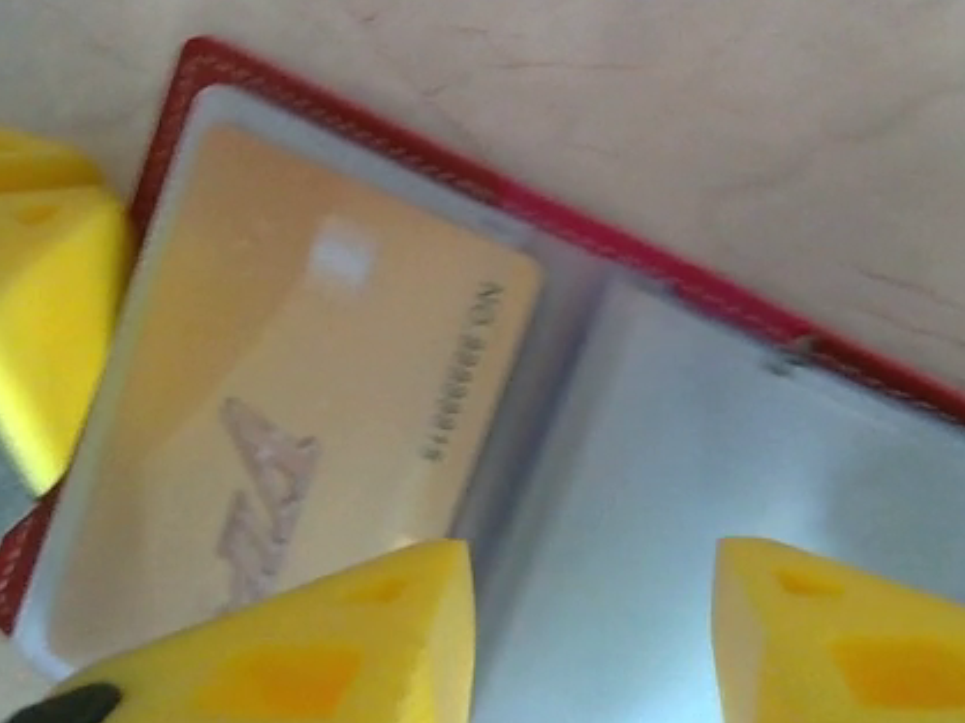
L/R offset from the jaws to the gold card: left by 4.1 cm
remaining end effector advance to the gold card: 3.8 cm
